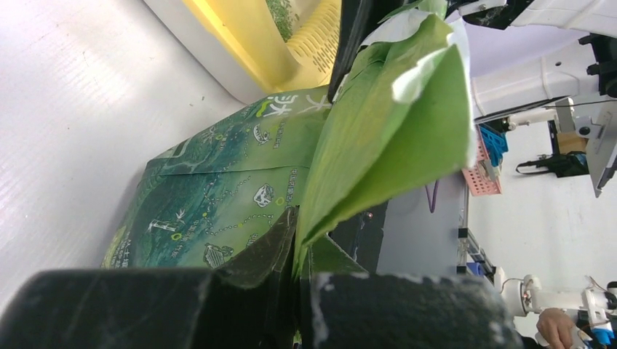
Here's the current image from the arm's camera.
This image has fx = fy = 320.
Farther one, the surface at x=252, y=207 or the surface at x=57, y=34? -> The surface at x=57, y=34.
What depth would a depth sensor at the camera report for the surface at x=150, y=77? -> ~0.313 m.
Need depth of the surface at x=263, y=192 from the camera. -> ~0.184 m.
Find the distance between the surface at x=139, y=18 and the camera. -> ~0.315 m.
Tell me the distance from the viewpoint to the surface at x=208, y=209. -> ~0.195 m.
Give me the range from the camera to the surface at x=255, y=91. -> ~0.343 m.
